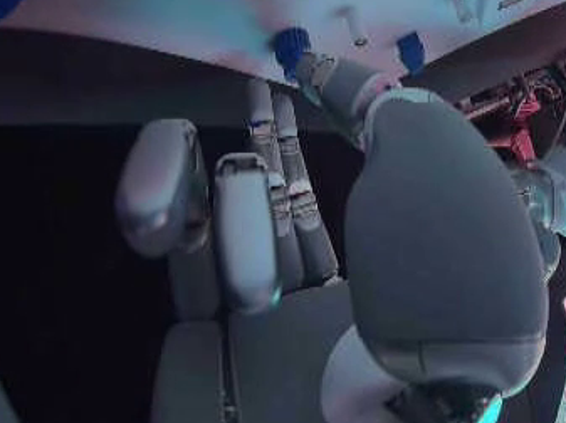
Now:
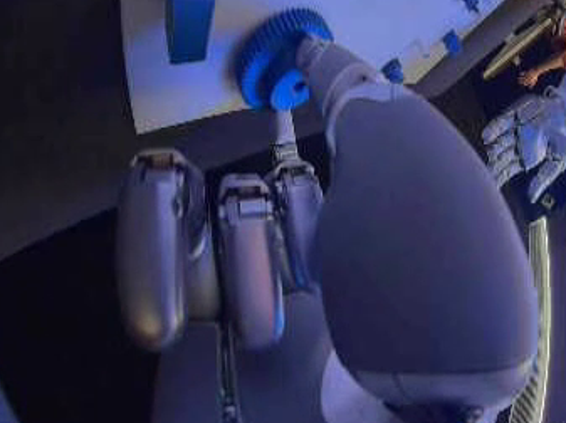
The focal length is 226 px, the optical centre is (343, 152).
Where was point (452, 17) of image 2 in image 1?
[422, 2]
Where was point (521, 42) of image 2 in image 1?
[475, 112]
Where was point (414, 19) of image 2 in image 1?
out of view
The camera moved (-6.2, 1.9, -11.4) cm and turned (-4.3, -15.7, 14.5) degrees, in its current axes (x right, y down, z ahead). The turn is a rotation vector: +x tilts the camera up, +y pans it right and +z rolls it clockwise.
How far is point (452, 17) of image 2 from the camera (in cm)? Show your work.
Same point in image 1: (422, 2)
Lens distortion: too large to triangulate
Depth by eye ≈ 22.4 cm
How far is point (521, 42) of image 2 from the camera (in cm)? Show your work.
Same point in image 1: (475, 112)
Lens distortion: too large to triangulate
Depth by eye ≈ 117.6 cm
